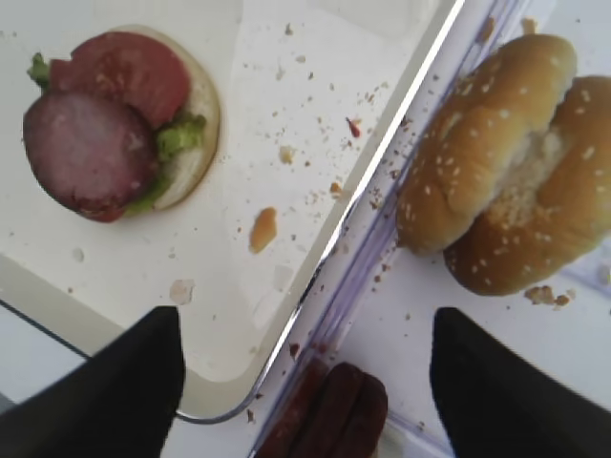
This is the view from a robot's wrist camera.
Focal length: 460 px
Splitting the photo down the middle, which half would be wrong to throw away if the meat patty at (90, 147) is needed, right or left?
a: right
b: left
b
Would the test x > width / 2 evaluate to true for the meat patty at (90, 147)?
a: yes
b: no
b
